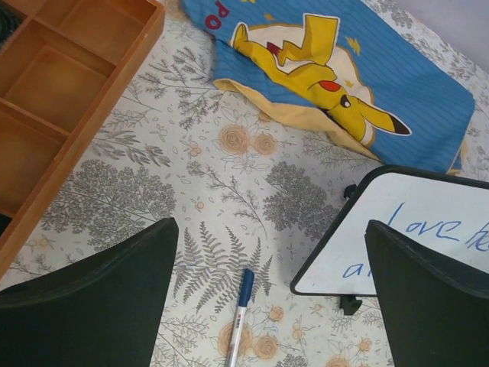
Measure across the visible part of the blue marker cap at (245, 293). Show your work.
Actual size ≈ 4.3 cm
Endpoints: (243, 307), (249, 269)
Size in pixels = sqrt((249 - 243)^2 + (307 - 269)^2) = 38 px
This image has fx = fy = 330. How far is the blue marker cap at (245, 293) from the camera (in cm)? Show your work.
Depth = focal length * actual size / size in pixels = 330 * 4.3 / 38 = 37.3 cm
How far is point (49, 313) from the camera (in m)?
0.065
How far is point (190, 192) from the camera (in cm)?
38.0
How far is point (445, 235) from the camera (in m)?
0.343
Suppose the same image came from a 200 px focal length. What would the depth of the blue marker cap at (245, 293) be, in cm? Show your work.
Depth = focal length * actual size / size in pixels = 200 * 4.3 / 38 = 22.6 cm
